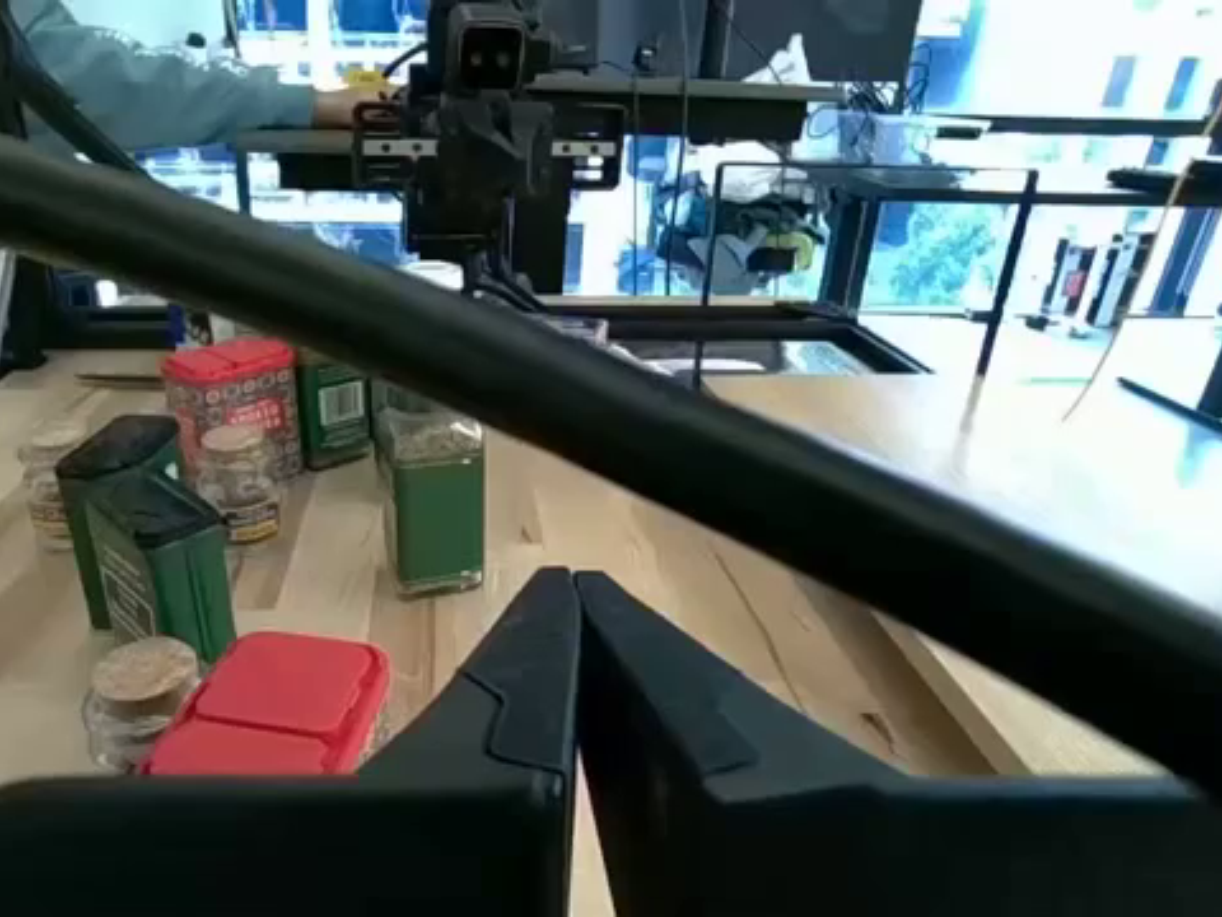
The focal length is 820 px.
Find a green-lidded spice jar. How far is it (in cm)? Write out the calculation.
Location: (434, 447)
Edges: (390, 500), (484, 500)
Span in pixels = 484 - 390 = 94 px
Real span ≈ 4.3 cm
Depth = focal length · real span / span in pixels = 820 · 4.3 / 94 = 37.5 cm
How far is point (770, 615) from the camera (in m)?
0.384
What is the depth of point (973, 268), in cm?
319.2
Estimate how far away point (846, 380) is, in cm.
54.5
